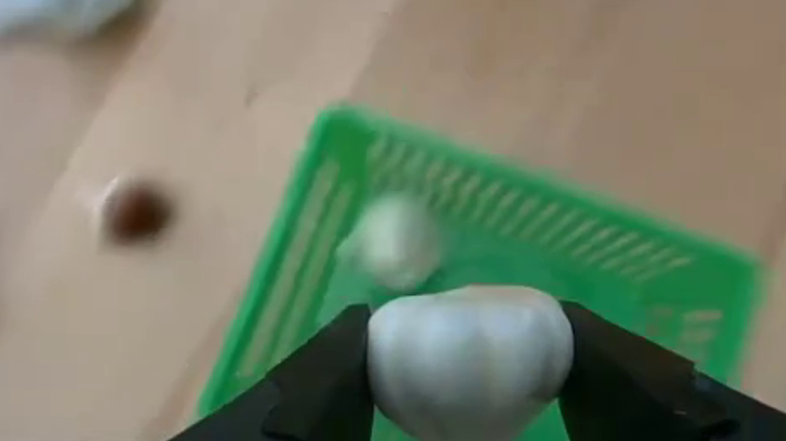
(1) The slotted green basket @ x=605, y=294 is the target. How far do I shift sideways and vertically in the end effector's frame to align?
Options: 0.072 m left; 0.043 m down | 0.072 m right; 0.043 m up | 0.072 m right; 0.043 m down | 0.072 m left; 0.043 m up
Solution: 0.072 m right; 0.043 m down
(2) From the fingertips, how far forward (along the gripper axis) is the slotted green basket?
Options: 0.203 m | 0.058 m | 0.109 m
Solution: 0.109 m
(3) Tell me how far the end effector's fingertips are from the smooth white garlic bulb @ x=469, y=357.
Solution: 0.023 m
